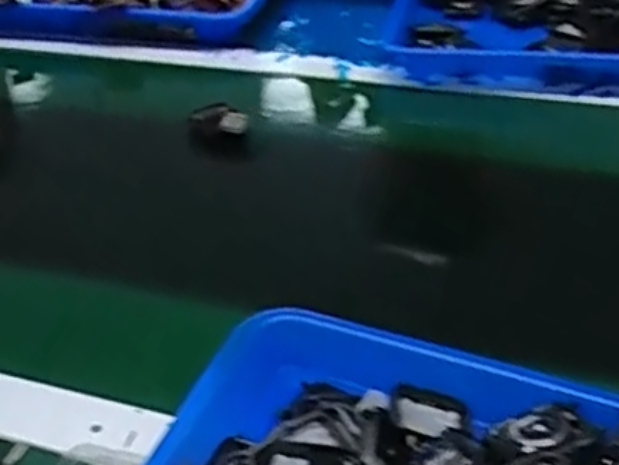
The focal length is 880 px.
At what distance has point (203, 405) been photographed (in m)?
0.407

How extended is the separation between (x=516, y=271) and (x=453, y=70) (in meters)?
0.196

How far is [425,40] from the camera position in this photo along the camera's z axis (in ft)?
2.605

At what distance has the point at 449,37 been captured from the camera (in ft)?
2.546

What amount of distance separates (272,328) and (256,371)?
0.076ft

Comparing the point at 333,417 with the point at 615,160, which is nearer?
the point at 333,417

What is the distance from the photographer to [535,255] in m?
0.822

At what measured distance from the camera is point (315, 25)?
923 millimetres

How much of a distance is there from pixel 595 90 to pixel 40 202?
1151 mm

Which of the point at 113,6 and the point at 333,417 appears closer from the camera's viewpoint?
the point at 333,417

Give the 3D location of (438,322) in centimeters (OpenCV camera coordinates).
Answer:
(12.4, 8.7, 86.5)

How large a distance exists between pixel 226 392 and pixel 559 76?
1.453 ft

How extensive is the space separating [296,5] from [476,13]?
0.210m

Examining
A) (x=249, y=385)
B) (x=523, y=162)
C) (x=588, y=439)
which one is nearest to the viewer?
(x=588, y=439)

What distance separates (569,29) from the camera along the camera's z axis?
78.9 cm

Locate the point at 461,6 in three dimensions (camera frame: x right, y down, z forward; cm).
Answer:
(14.6, -21.9, 87.0)

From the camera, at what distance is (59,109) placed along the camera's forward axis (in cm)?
149.1

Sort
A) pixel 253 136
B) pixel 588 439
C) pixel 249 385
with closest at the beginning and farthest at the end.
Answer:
1. pixel 588 439
2. pixel 249 385
3. pixel 253 136

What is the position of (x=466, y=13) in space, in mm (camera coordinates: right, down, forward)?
(150, -210, 863)

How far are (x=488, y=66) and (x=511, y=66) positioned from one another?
0.060ft

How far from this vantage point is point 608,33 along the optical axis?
779 mm

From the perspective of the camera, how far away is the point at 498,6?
33.93 inches

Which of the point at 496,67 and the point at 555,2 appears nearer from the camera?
the point at 496,67
